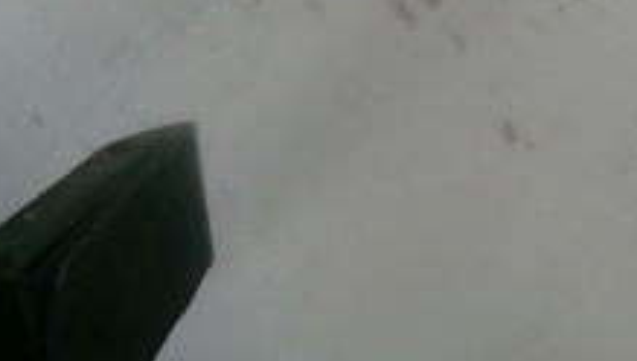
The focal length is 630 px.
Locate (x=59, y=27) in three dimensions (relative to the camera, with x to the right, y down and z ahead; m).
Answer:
(-0.105, -0.064, 0.280)

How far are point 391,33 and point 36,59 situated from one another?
148 millimetres

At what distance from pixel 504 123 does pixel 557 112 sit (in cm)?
2.3

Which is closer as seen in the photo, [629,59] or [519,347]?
[629,59]

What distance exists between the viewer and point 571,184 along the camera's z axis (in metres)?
0.262

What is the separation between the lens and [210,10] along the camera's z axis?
0.270 m

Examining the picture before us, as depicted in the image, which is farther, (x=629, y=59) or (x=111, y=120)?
(x=111, y=120)

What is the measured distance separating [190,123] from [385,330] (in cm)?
12.3

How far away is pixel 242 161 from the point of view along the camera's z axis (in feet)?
0.915

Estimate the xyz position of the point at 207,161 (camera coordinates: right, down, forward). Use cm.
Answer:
(-4.5, -0.9, 28.1)

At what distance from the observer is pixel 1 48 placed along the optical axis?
0.284 metres

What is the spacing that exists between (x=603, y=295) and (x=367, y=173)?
0.388ft

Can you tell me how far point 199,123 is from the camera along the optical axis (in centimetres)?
27.9

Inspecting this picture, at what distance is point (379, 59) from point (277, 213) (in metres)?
0.079

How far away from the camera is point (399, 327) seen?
11.14 inches

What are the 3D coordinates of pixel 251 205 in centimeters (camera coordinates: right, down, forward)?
(-2.7, 1.0, 28.2)

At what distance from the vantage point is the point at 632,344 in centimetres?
27.1

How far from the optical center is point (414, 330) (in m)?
0.282

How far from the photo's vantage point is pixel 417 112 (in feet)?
0.869

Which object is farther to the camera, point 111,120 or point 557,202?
point 111,120

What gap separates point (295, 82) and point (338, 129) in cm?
2.7
